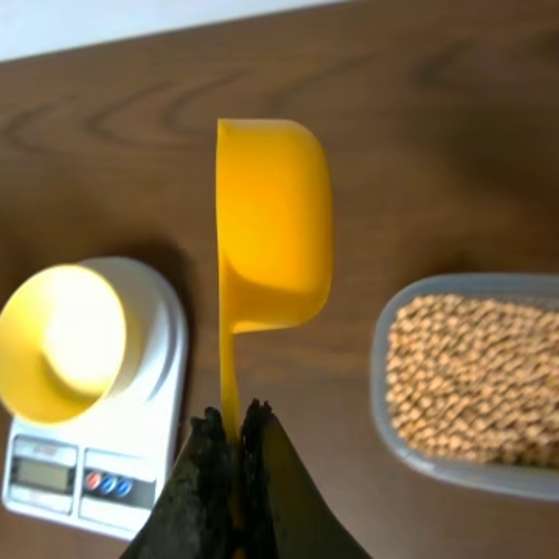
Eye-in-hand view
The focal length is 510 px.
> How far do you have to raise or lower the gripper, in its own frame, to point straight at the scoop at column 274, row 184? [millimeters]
Up: 44 millimeters
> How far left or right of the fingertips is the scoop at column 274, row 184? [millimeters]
Right: 11 millimeters
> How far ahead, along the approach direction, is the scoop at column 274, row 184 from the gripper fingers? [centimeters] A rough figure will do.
4 centimeters
